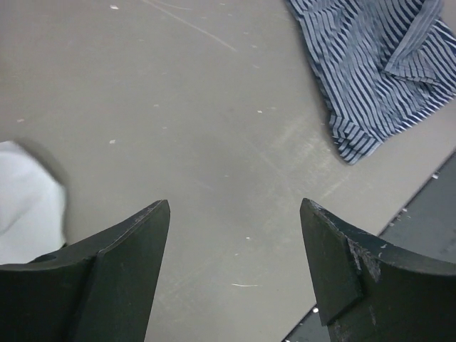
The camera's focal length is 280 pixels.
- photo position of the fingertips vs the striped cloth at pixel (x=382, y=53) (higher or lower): lower
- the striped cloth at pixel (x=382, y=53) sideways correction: right 170 millimetres
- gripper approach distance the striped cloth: 227 millimetres
